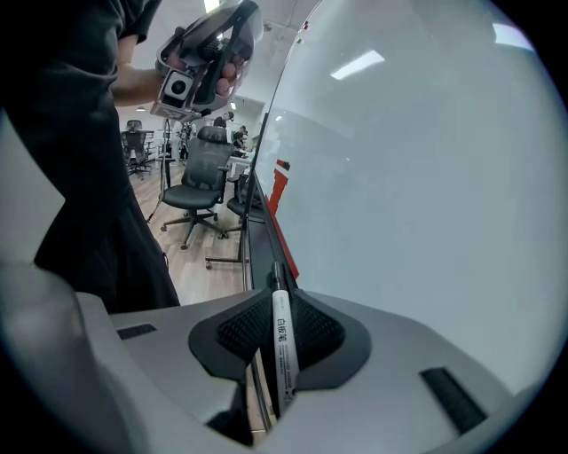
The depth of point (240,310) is 68 mm.
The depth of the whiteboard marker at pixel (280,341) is 87 mm.
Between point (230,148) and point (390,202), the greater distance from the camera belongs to point (230,148).
